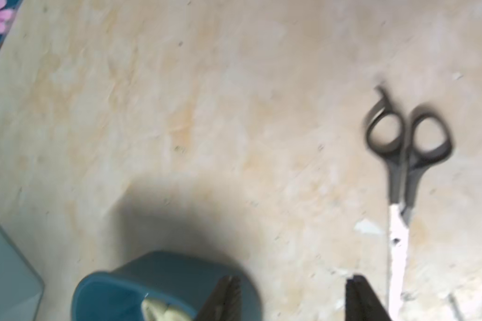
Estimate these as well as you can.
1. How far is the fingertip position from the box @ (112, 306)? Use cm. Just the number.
27.0
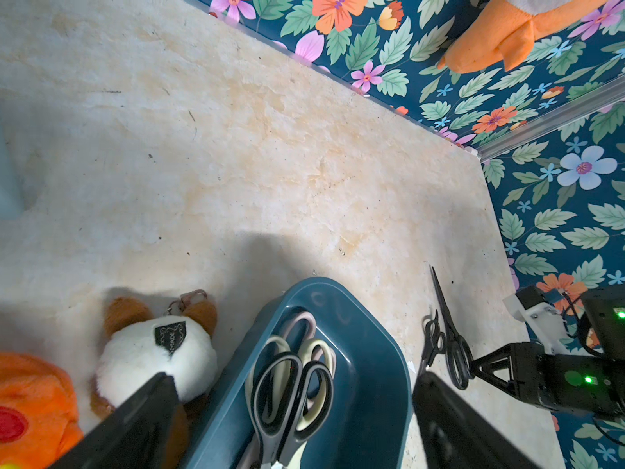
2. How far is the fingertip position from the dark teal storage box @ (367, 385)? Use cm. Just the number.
20.4
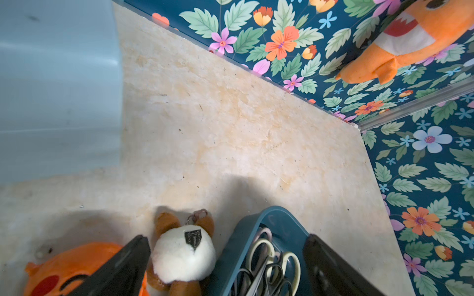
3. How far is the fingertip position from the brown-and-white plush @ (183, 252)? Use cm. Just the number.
10.8
